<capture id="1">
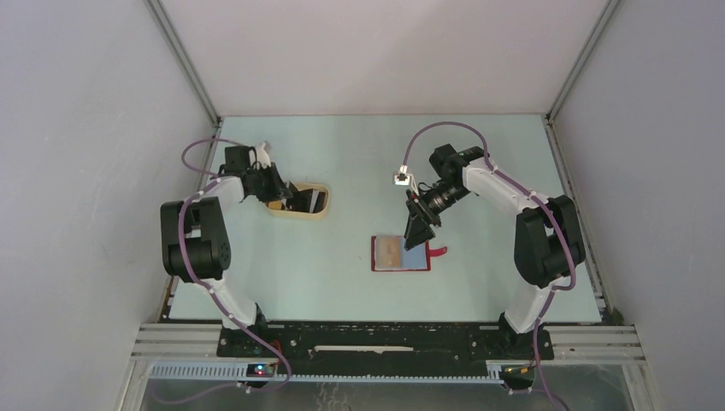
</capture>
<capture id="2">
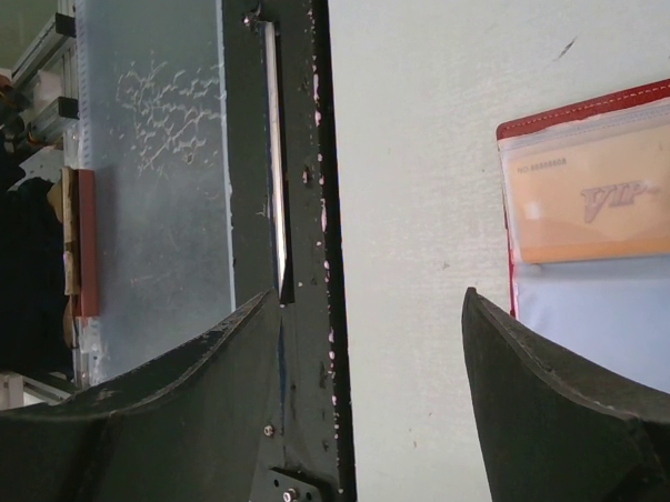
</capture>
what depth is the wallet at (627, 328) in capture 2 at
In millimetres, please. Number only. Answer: 209
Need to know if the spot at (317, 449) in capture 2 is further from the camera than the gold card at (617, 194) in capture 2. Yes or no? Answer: yes
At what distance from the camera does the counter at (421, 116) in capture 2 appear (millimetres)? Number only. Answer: 298
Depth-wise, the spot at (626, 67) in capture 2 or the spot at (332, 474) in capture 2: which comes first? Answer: spot at (626, 67) in capture 2
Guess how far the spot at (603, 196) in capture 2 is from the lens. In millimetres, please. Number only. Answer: 211
